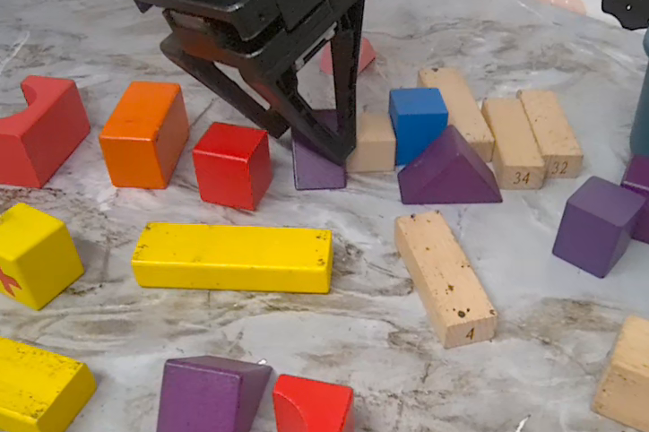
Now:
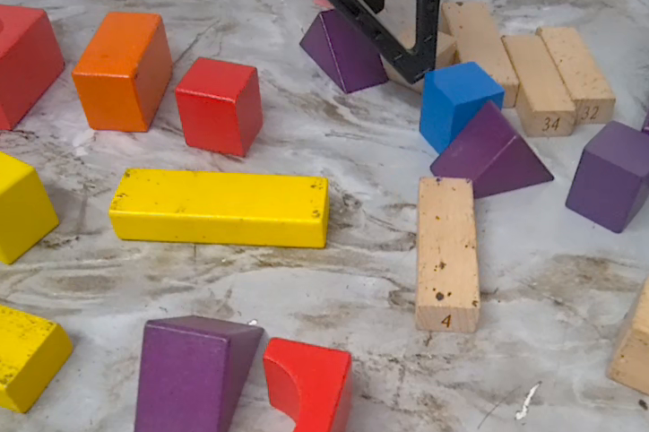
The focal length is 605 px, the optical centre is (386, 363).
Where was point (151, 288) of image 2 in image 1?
[168, 330]
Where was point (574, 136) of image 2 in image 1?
[550, 189]
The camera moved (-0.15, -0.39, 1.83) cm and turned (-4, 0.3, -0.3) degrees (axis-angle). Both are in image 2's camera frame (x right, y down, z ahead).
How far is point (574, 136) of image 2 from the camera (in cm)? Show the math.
In image 1: (550, 189)
Lens distortion: small, but non-square pixels can throw off triangulation
Estimated depth ~ 32.7 cm
